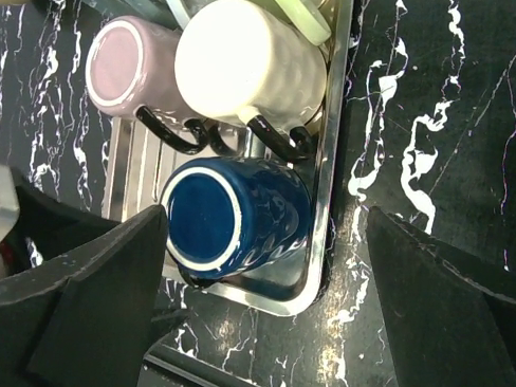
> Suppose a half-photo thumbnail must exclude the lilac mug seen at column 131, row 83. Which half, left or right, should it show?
Right.
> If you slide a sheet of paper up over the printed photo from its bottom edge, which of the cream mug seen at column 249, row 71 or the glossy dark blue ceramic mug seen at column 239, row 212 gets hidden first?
The glossy dark blue ceramic mug.
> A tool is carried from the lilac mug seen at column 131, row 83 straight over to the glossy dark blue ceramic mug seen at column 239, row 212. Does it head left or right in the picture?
Right.
